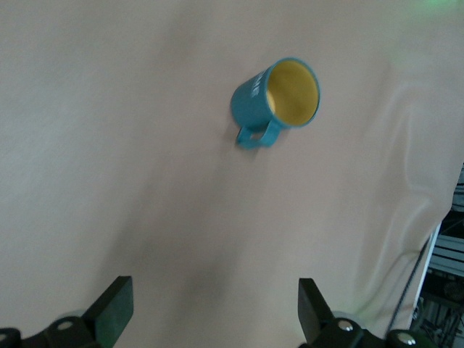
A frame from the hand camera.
jaw tips to the cup near (x=276, y=101) forward along the gripper's pointing direction = 9 inches
gripper line to the cup near (x=276, y=101), vertical (wrist cam) = 6 inches up
lateral move to align with the cup near (x=276, y=101) = 3 inches right
